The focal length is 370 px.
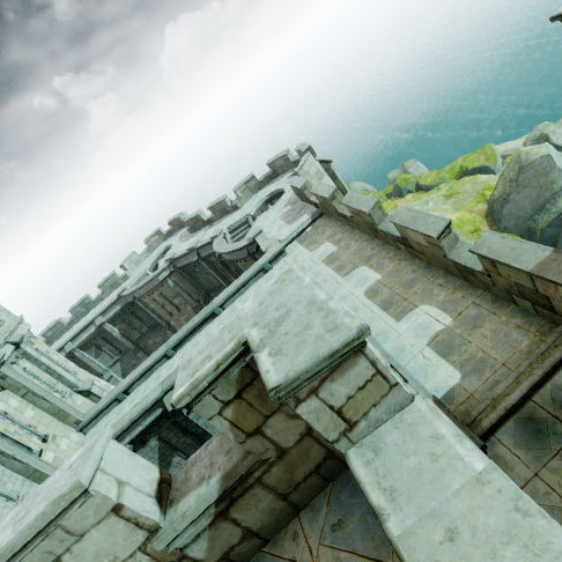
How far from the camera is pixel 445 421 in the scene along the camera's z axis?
230 cm

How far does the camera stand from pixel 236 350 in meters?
2.66

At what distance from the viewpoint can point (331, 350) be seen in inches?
83.5

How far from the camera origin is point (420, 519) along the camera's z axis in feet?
6.50

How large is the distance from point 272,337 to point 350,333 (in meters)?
0.57

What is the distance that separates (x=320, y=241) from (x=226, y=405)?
15.7 meters

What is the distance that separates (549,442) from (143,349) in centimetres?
3691

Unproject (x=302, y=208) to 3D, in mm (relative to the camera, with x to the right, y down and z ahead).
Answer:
(1298, -4384, 21727)

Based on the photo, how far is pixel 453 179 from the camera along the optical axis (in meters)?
30.7

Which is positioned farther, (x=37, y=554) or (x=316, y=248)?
(x=316, y=248)

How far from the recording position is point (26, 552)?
282 centimetres

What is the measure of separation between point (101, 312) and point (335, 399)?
37662 mm

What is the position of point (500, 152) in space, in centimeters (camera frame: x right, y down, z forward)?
(1931, -1141, 3093)

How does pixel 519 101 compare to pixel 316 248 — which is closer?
pixel 316 248

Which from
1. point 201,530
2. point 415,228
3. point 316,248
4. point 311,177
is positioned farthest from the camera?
point 311,177

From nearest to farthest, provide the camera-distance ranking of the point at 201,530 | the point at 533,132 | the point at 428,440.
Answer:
the point at 428,440
the point at 201,530
the point at 533,132

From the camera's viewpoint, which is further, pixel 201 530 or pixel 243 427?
pixel 201 530

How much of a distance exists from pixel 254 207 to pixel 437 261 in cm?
1926

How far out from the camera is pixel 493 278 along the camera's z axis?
8867mm

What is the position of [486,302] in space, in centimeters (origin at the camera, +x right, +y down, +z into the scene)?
(540, 53, 960)

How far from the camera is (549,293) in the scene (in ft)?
23.9

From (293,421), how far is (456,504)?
1.32 meters

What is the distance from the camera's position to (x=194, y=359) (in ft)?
10.0
